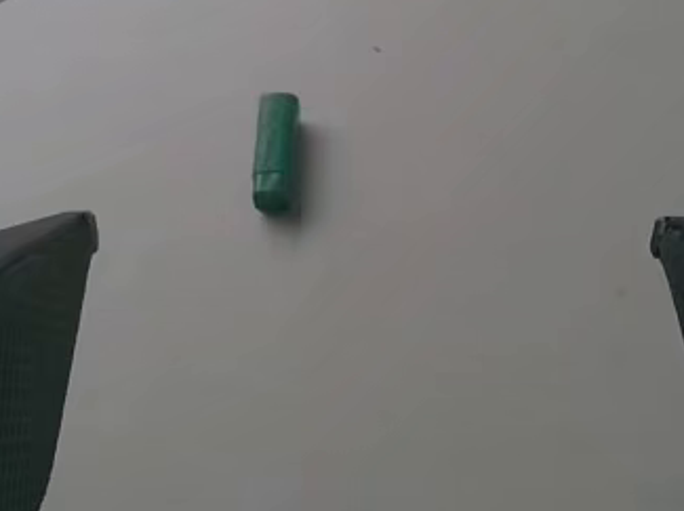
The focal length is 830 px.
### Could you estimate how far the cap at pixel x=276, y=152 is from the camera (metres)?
0.193

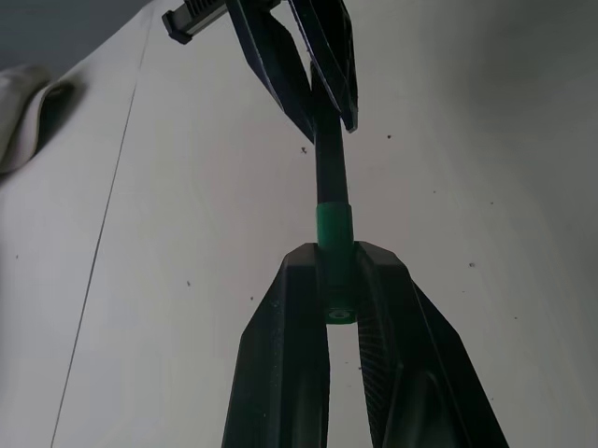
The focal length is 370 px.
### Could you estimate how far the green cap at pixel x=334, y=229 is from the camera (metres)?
0.096

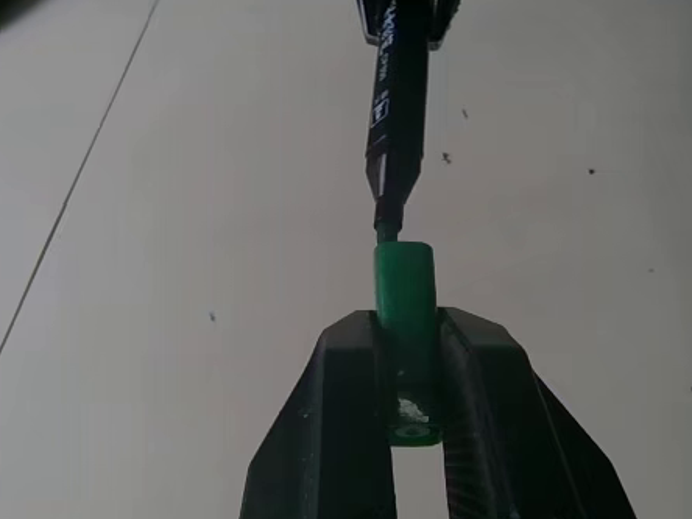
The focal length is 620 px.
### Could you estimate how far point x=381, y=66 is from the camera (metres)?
0.118

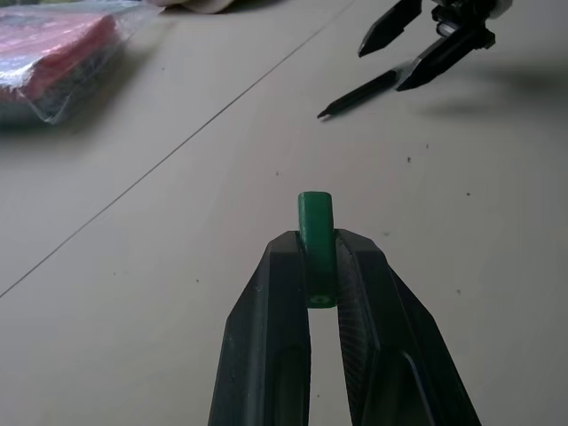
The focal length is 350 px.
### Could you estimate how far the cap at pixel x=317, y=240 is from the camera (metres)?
0.094

